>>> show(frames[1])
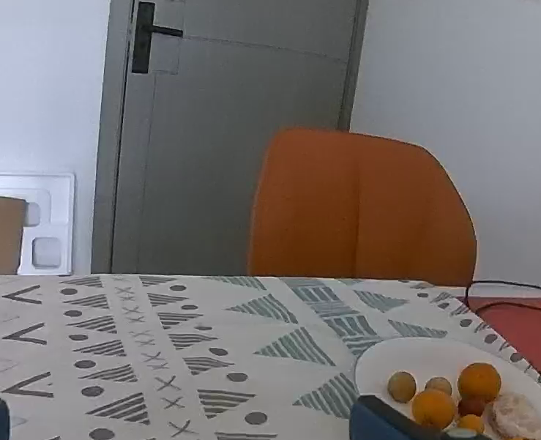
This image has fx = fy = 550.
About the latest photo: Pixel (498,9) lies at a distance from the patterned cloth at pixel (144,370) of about 1.29 m.
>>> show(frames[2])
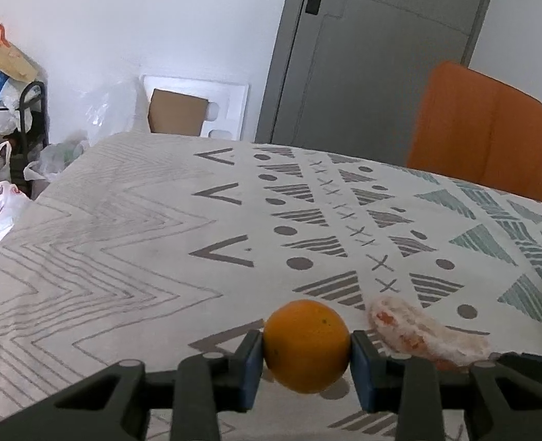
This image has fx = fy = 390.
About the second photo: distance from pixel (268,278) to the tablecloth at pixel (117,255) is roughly 0.10 m
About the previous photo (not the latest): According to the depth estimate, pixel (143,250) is 1.86 m from the camera.
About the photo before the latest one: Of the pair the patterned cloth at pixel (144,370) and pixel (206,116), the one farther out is pixel (206,116).
